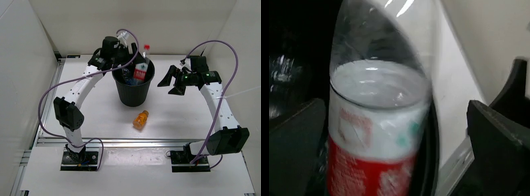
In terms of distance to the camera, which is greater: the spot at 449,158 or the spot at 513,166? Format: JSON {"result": "spot at 449,158"}
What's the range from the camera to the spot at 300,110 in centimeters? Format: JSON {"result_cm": 12.4}
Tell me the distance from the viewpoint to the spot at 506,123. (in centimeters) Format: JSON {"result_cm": 10.6}
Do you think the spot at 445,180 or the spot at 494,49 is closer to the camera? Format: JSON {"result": "spot at 445,180"}
